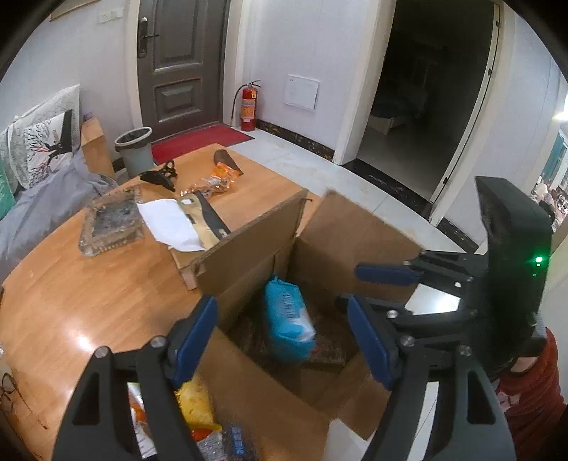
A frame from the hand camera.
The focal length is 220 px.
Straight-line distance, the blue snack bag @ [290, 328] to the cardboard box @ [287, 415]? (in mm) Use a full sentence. The estimated distance from the cardboard box @ [287, 415] to the blue snack bag @ [290, 328] is 97mm.
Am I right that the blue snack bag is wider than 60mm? No
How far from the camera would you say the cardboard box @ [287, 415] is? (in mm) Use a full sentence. The cardboard box @ [287, 415] lies at roughly 119mm from the camera.
